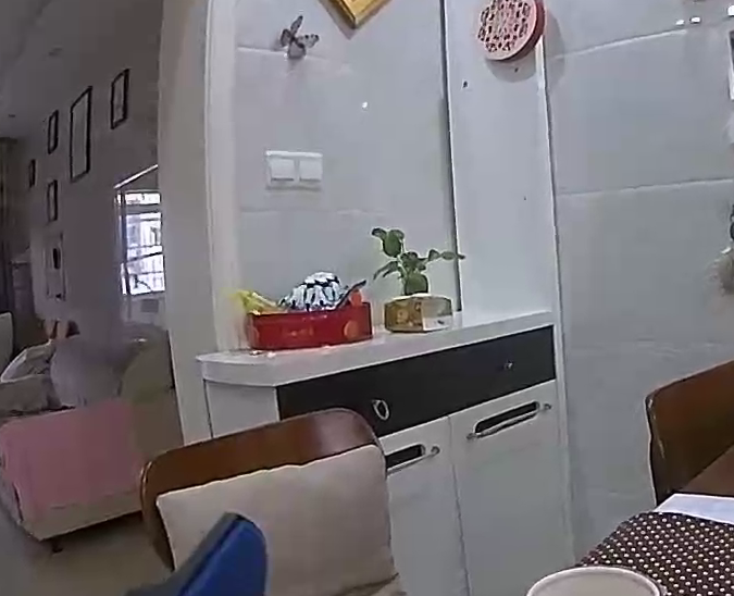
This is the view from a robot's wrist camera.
Would you say the spot at pixel <644, 111> is behind the spot at pixel <125, 116>, depth-wise, from the camera's view? no
Guess how far the spot at pixel <310, 406> is from the lens. (in meters) No need to be exact. 1.2 metres
Tell me how far into the scene the spot at pixel <272, 438> sits, measured from the camera. (in meters) No need to be exact. 1.0 metres
Measure the spot at pixel <368, 244> to the spot at pixel <125, 116>, straight line. (in meters) No need to be exact. 2.2 metres
